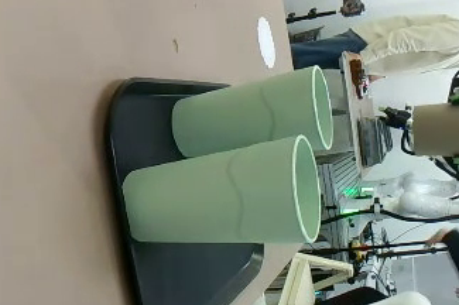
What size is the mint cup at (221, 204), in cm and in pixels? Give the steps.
True span ≈ 16.1 cm
Edge pixels: (129, 222), (318, 186)
Span in the image = √((318 − 129)² + (222 − 186)²) = 192 px
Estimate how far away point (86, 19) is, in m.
0.391
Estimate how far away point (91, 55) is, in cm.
39.6
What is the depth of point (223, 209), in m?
0.380
